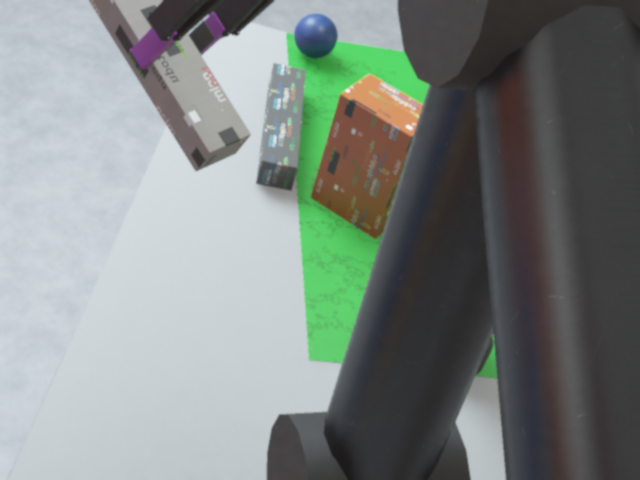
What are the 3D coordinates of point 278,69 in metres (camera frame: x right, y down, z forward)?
(-0.052, -0.215, 1.350)

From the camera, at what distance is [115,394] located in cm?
98.1

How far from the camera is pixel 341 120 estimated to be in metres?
1.16

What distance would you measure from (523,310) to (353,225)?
0.77 m

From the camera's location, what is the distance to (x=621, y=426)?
425 millimetres

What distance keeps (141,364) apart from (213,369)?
6.9 centimetres

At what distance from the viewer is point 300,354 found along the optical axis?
1.07 metres

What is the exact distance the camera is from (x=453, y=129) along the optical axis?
543 mm

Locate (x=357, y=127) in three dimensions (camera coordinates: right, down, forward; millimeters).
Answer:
(40, -120, 1148)

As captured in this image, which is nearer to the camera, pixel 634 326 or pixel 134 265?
pixel 634 326

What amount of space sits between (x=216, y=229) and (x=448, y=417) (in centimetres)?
54.5

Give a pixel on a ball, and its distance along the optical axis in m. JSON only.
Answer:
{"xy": [315, 35], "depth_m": 1.408}

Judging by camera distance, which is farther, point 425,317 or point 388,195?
point 388,195

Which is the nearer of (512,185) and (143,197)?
(512,185)

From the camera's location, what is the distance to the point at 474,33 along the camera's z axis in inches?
18.55

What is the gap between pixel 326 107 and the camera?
1376 mm

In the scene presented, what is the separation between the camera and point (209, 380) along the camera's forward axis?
1.02 meters

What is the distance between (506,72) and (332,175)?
0.73 metres
